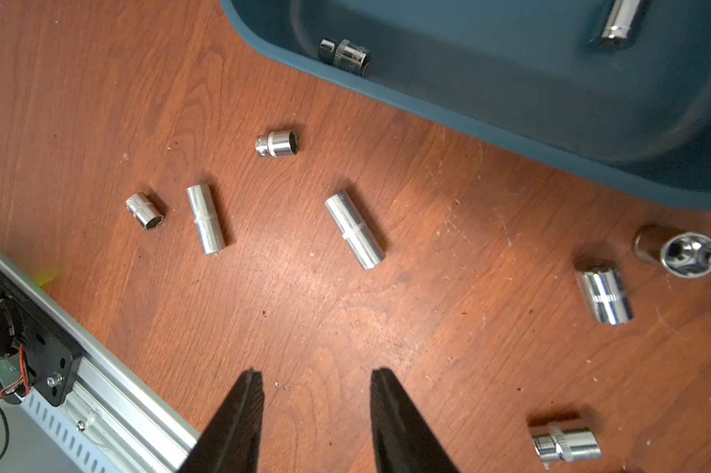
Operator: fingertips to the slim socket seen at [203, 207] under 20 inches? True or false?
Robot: true
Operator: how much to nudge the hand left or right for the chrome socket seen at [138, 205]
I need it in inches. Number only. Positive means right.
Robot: -5.8
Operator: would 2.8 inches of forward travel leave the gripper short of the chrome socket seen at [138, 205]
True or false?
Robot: true
